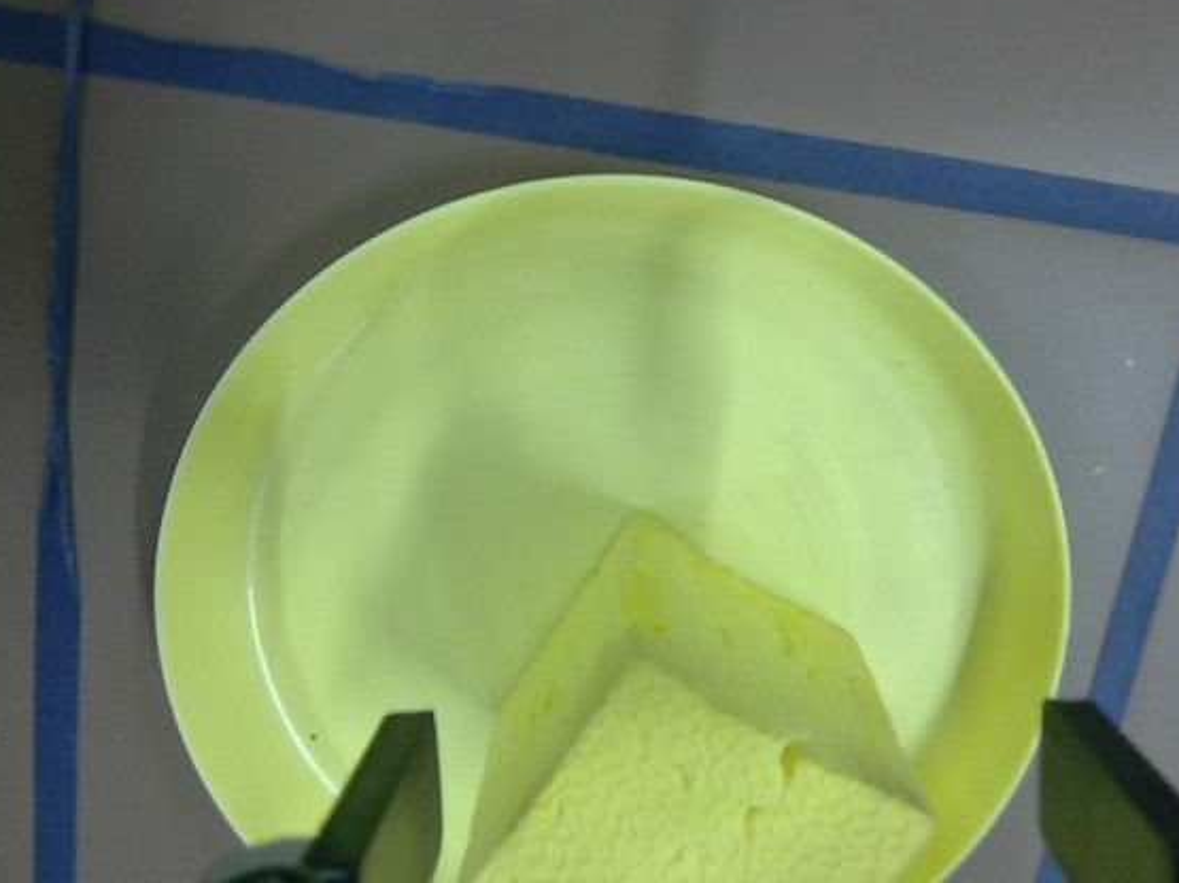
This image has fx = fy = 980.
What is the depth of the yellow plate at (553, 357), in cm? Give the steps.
Physical span ≈ 19.2 cm
Edges: (162, 528), (1063, 528)
Apparent span = 1063 − 162 = 901 px
Distance = focal length × physical span / apparent span = 980 × 19.2 / 901 = 20.9 cm
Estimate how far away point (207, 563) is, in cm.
21.0
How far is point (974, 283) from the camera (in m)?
0.218
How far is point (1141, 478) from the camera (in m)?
0.230
